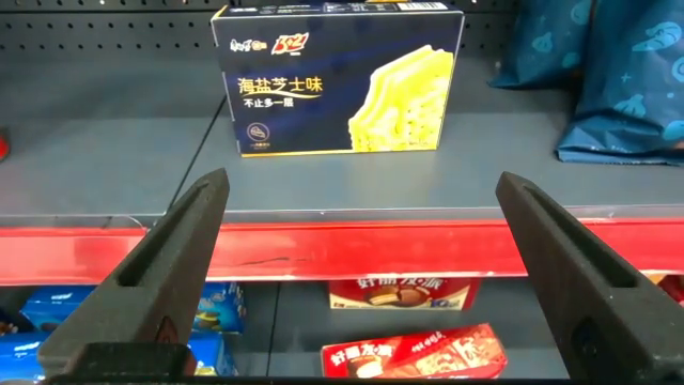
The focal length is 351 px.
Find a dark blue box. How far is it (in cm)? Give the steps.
Position in the image: (339, 79)
Edges: (224, 82), (452, 74)
Apparent size = √((452 − 224)² + (82 − 74)²) = 228 px
Physical size ≈ 15.7 cm
Distance from the camera = focal length × physical size / apparent size = 351 × 15.7 / 228 = 24.2 cm
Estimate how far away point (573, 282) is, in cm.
8.3
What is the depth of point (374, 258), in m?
0.236
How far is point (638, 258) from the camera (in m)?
0.234
